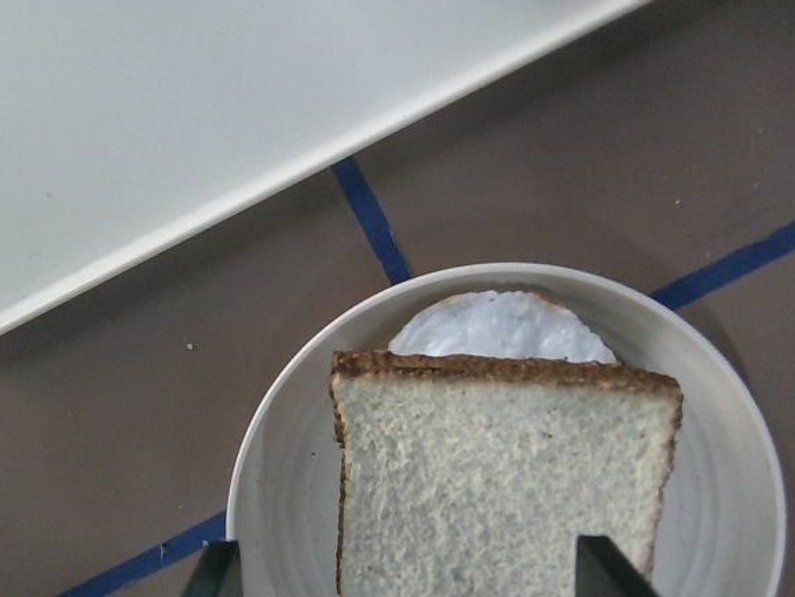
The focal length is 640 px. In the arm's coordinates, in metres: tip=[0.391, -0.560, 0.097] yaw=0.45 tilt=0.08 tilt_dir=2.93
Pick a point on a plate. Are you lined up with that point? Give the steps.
Plate: pixel (720, 550)
Where the gripper would land: (404, 494)
Gap right in the picture ≈ 0.118 m
Gap up in the picture ≈ -0.032 m
Picture right, in the arm's axes = (cos(yaw), sin(yaw)) = (cos(0.45), sin(0.45)) = (0.900, 0.435)
Picture up, in the arm's axes = (-sin(yaw), cos(yaw)) = (-0.435, 0.900)
Move = gap right × picture right + gap up × picture up = 0.118 × (0.900, 0.435) + (-0.032) × (-0.435, 0.900) = (0.120, 0.023) m
New position = tip + move = (0.391, -0.560) + (0.120, 0.023) = (0.511, -0.537) m
Distance to move = √(0.120² + 0.023²) = 0.122 m
Lined up (within 0.02 m)? 0.122 ≥ 0.02, so no
